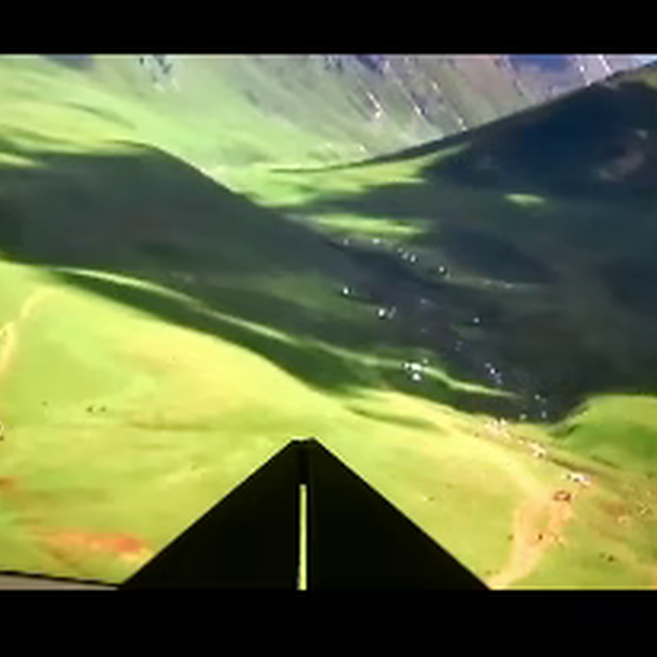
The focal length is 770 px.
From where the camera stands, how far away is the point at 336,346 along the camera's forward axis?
433 mm

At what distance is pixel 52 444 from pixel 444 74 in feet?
0.999

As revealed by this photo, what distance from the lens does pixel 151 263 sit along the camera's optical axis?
42.3 centimetres

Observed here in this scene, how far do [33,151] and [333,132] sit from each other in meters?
0.169

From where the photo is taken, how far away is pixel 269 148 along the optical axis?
435 millimetres

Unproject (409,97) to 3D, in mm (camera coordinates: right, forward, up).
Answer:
(47, 444, 133)

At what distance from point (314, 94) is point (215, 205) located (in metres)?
0.086

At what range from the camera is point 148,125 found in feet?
1.406

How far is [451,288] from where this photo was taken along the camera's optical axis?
0.443m

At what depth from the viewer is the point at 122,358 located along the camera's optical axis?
0.419 metres

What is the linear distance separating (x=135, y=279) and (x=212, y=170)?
0.075m

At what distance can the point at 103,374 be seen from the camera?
417mm

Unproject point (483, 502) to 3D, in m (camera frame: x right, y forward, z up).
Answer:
(0.087, 0.436, -0.098)

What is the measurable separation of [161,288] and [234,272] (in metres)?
0.042

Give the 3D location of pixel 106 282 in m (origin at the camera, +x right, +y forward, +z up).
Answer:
(-0.123, 0.421, 0.026)

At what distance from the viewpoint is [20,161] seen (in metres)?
0.420

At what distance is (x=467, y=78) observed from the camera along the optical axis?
1.469ft

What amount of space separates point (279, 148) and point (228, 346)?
4.58 inches
